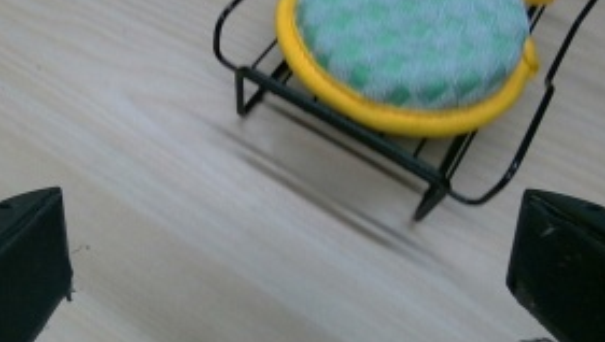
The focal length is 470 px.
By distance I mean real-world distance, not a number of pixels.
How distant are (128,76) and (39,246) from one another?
20.9 cm

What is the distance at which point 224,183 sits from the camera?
238mm

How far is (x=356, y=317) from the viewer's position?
21.6 centimetres

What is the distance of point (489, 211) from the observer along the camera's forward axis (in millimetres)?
252

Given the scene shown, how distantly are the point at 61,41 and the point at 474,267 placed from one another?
262 millimetres

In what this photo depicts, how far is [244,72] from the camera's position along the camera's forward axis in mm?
222

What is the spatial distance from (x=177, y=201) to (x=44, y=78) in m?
0.113

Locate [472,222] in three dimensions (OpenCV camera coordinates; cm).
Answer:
(8.4, 2.6, 24.7)

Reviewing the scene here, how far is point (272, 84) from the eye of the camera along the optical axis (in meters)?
0.221

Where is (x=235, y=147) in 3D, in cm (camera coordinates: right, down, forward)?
(-3.6, -1.3, 24.9)

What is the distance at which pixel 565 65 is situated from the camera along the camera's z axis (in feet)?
1.016

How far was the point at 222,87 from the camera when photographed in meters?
0.267

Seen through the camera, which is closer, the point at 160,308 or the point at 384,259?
the point at 160,308

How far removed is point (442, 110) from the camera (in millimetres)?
210

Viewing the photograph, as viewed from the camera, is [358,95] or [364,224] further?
[364,224]

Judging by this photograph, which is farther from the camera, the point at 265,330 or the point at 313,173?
the point at 313,173

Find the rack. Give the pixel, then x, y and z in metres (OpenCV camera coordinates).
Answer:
[358, 130], at (0.025, -0.018, 0.216)
